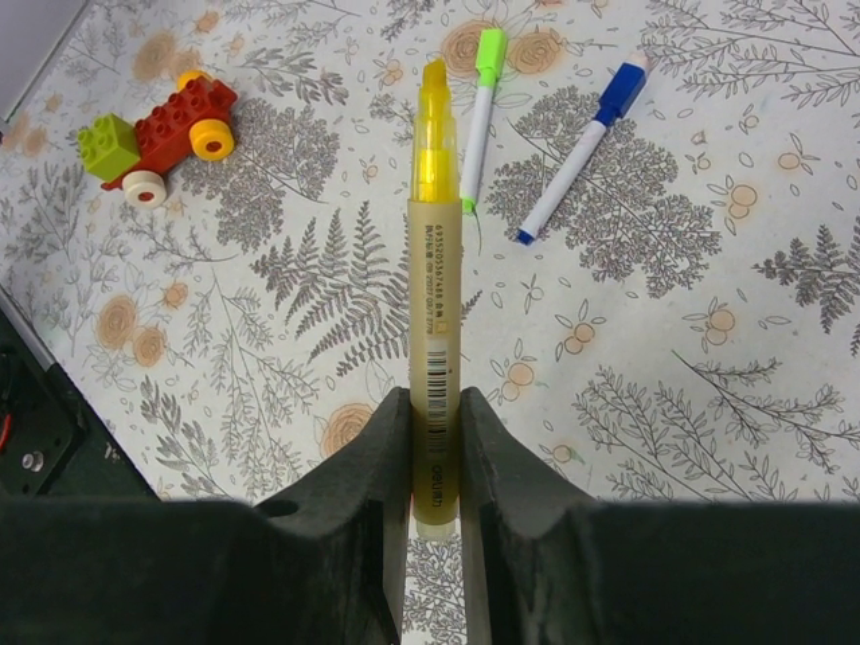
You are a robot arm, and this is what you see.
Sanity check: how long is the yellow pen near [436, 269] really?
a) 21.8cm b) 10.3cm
b)
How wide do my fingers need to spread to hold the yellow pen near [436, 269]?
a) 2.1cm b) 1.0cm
b)
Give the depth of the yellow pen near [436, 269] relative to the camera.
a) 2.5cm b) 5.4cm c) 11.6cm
c)
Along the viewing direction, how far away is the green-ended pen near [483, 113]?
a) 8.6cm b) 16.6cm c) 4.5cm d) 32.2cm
d)
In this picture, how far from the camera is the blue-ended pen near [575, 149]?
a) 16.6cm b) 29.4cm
b)
